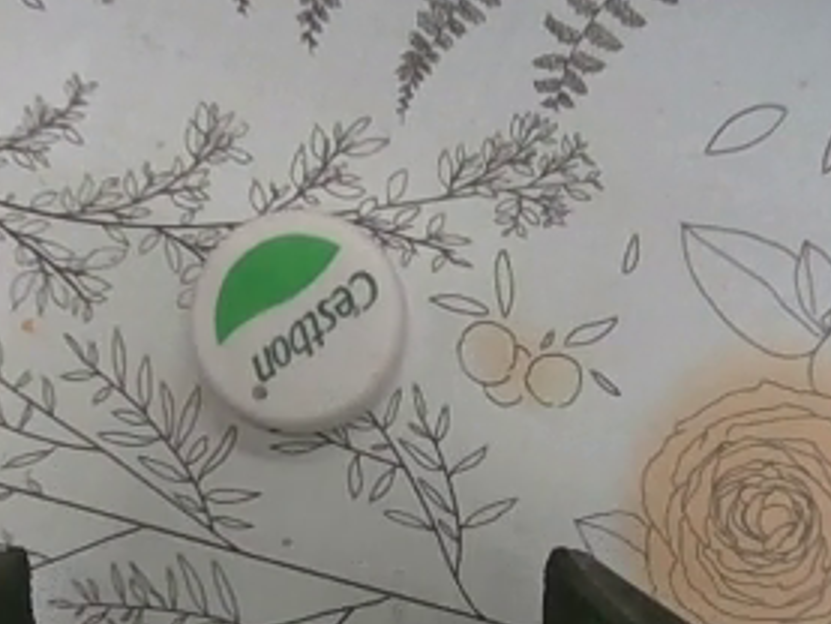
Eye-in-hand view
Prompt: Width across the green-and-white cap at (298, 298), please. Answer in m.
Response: 0.03

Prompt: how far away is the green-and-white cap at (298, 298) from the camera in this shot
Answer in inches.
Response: 7

